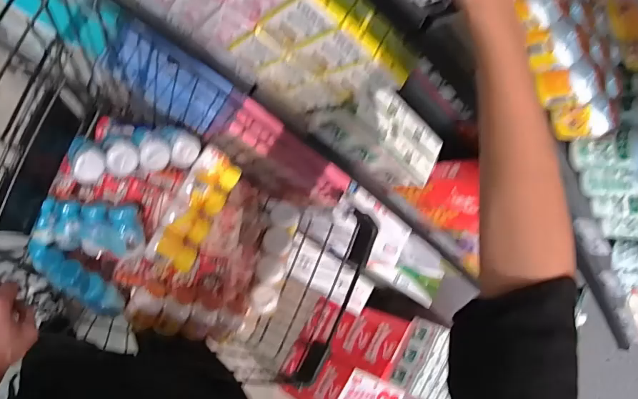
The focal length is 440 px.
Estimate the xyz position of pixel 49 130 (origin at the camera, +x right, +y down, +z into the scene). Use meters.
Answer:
(-0.381, -0.102, 0.539)

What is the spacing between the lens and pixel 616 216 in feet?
1.642

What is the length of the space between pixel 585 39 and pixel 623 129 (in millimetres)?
123

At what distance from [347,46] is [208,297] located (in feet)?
1.572

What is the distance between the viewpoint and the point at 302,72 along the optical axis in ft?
1.784

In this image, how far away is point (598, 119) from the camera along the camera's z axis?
405mm

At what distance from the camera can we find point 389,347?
1.164 metres

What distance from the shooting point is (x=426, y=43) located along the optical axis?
36.1cm

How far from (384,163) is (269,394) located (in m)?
1.006

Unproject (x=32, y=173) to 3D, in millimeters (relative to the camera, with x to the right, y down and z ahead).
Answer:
(-410, -41, 538)

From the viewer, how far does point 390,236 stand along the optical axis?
1.031 metres

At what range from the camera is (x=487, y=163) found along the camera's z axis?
0.977ft

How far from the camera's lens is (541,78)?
41.2cm

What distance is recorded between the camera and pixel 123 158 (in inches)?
25.20

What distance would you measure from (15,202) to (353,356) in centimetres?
100.0

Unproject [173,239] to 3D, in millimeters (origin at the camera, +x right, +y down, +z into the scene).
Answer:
(-231, 63, 673)
